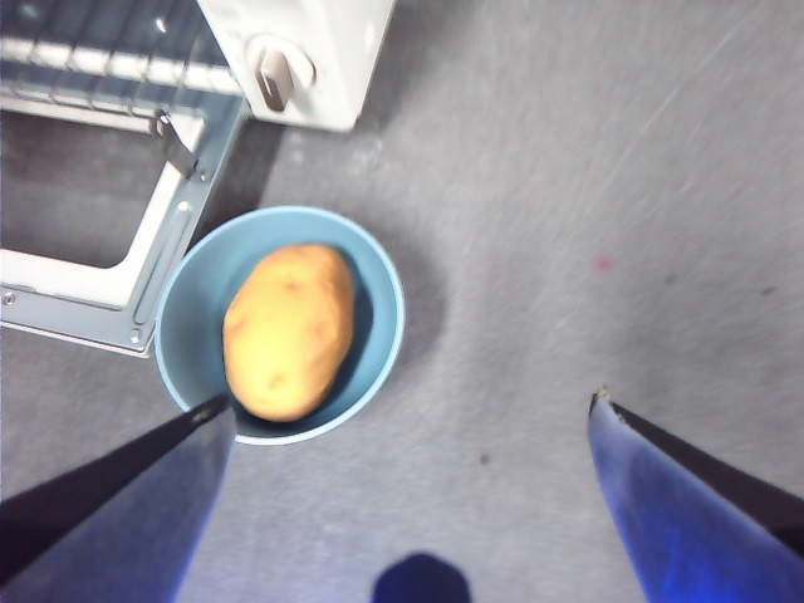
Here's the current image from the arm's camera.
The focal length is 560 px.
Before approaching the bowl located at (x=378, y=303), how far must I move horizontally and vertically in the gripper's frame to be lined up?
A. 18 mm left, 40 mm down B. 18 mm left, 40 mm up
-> A
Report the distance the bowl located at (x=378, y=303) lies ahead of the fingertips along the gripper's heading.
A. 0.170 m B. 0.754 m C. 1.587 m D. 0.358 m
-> A
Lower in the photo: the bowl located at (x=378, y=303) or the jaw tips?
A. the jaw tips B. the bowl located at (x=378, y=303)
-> A
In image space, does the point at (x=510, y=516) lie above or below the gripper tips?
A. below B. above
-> A
